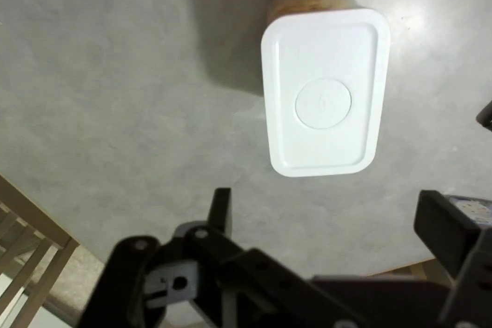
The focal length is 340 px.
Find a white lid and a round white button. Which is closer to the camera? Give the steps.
White lid: pixel (323, 47), depth ≈ 27.7 cm
Round white button: pixel (323, 100), depth ≈ 30.6 cm
Comparison: 27.7 < 30.6
Closer to the camera: white lid
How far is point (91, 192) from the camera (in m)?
0.592
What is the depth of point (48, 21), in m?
0.423
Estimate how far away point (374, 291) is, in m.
0.091
